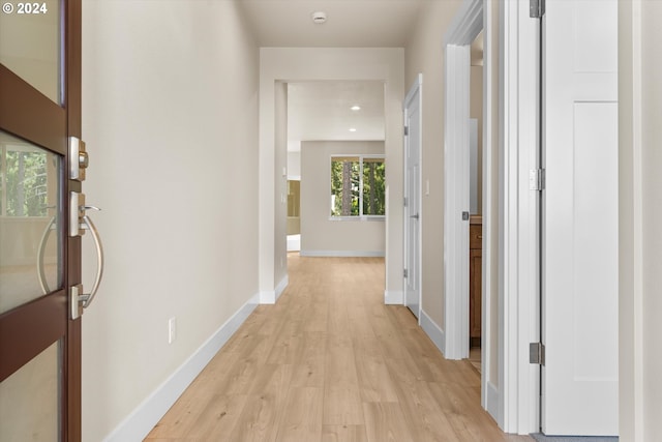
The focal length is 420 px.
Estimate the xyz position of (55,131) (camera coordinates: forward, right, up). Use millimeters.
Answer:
(866, -563, 182)

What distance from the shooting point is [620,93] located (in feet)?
3.44

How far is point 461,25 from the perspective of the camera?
2.36m

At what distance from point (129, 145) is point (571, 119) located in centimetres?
171

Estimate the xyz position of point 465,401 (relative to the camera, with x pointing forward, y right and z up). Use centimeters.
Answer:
(204, 65, -86)

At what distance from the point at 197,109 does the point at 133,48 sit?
78 centimetres

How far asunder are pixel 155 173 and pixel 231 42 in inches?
69.4

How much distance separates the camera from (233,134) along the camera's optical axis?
325 centimetres

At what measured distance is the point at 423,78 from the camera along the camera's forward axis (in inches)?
133

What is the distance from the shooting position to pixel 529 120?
172 cm

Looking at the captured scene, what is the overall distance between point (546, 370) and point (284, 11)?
128 inches

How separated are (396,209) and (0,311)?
3.83m

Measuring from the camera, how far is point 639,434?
3.20 feet

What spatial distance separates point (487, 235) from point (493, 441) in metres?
0.84

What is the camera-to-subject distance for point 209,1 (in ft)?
8.57

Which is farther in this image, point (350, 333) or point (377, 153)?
point (377, 153)

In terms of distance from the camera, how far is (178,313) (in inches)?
81.7

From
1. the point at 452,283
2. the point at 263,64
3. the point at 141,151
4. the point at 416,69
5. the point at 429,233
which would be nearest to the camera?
the point at 141,151

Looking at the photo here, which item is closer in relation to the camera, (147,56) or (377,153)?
(147,56)

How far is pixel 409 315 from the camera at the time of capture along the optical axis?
12.6 feet

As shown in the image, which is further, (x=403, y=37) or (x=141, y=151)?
(x=403, y=37)

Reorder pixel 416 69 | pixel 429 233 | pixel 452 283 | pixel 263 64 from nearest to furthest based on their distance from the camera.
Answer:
pixel 452 283 < pixel 429 233 < pixel 416 69 < pixel 263 64

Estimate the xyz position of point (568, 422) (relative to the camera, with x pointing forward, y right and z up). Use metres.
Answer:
(1.69, 0.95, -0.80)
